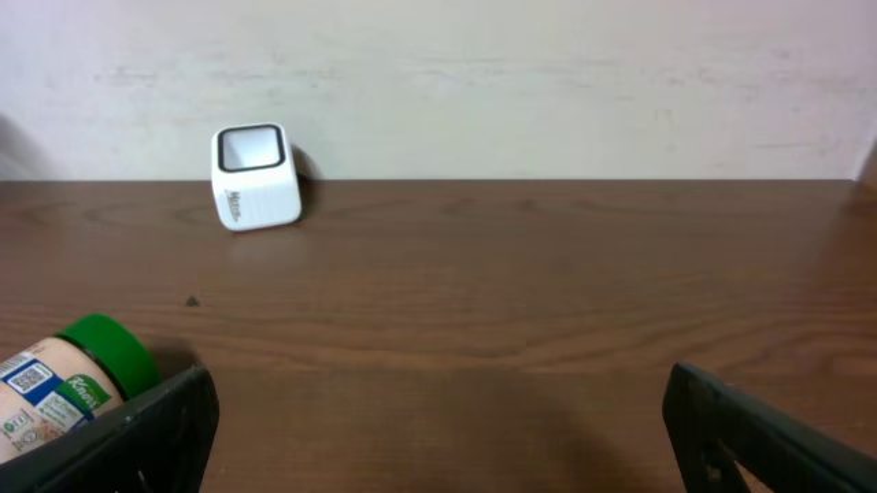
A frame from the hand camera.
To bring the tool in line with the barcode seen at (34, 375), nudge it left.
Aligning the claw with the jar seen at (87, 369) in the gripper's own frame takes 0.192 m left and 0.092 m down.
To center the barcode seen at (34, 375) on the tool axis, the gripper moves 0.205 m left and 0.084 m down.
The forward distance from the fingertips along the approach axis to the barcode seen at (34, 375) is 0.104 m.
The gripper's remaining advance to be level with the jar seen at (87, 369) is 0.119 m.
